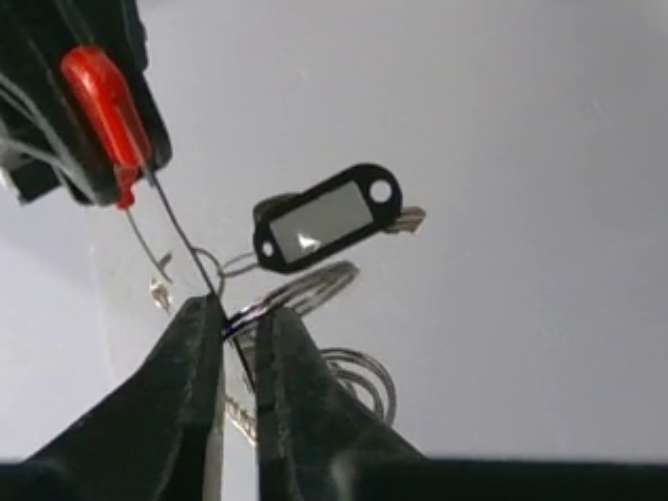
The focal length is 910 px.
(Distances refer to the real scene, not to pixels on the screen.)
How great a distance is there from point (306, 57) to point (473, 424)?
38.5 centimetres

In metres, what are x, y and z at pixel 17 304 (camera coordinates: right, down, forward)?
(-0.291, 0.049, 0.817)

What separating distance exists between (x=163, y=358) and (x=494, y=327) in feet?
2.16

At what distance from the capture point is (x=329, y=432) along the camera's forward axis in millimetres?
91

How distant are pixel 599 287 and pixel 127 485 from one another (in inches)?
28.13

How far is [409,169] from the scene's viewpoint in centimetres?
82.2

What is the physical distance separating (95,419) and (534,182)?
0.73 m

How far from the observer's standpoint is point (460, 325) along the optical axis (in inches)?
30.00

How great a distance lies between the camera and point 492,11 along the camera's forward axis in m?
0.87

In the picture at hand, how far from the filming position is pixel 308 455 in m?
0.08

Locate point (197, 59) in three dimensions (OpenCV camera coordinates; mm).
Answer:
(-141, -194, 911)

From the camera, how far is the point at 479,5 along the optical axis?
34.26 inches

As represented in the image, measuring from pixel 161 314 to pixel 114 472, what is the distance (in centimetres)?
73.2

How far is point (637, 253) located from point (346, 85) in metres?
0.30

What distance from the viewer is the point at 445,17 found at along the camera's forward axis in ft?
2.87

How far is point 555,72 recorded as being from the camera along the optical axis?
2.722 ft

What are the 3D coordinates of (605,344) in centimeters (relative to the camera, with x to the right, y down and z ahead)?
(21.0, 7.2, 73.4)

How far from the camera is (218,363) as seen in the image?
0.376ft
